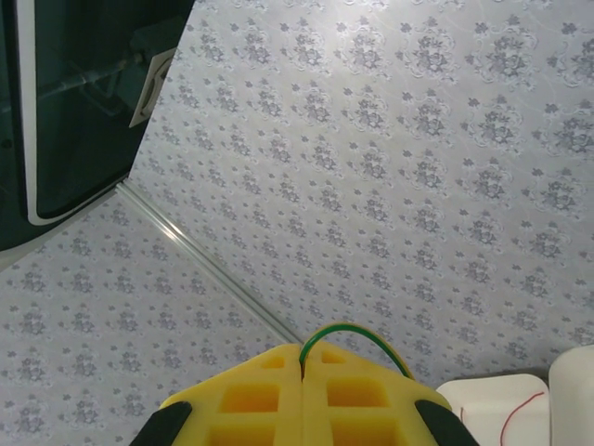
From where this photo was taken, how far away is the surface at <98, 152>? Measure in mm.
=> 3544
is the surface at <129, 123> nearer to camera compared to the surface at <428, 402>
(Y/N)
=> N
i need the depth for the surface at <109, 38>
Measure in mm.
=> 2886
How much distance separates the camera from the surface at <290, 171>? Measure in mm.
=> 674
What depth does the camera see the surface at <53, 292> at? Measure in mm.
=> 752
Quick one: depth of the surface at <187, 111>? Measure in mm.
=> 700
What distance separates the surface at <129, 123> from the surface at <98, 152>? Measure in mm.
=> 419
